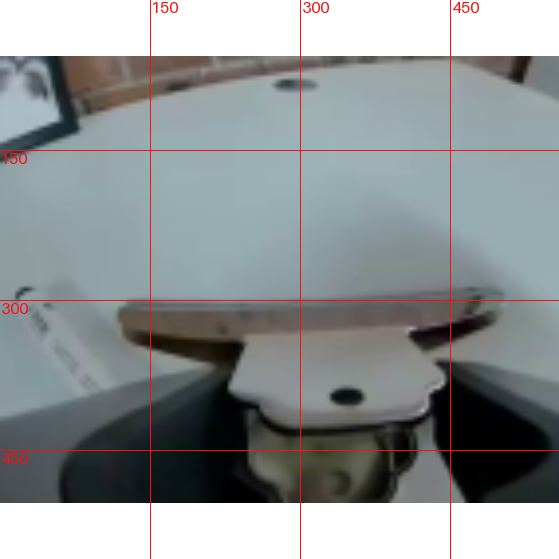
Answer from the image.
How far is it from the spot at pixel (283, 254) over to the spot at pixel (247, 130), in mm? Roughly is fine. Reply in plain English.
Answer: A straight line from the spot at pixel (283, 254) to the spot at pixel (247, 130) would be 160 mm long.
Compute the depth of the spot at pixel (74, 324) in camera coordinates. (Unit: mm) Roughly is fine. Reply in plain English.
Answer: Measured from the camera, the spot at pixel (74, 324) is 140 mm away.
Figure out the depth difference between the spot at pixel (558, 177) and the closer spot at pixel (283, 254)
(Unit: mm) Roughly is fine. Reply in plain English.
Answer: From the camera, the spot at pixel (558, 177) is more distant than the spot at pixel (283, 254) by 41 mm.
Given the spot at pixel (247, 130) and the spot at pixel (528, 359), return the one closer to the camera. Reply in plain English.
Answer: Looking at the spot at pixel (247, 130) and the spot at pixel (528, 359), the camera sits closer to the spot at pixel (528, 359).
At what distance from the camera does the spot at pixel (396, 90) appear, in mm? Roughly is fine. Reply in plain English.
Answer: The distance between the camera and the spot at pixel (396, 90) comes out to 334 mm.
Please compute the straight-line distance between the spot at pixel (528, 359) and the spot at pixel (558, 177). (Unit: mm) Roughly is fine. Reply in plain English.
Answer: A string stretched from the spot at pixel (528, 359) to the spot at pixel (558, 177) would measure 222 mm.
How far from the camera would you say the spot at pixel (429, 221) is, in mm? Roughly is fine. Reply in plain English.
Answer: The spot at pixel (429, 221) has a depth from the camera of 171 mm.
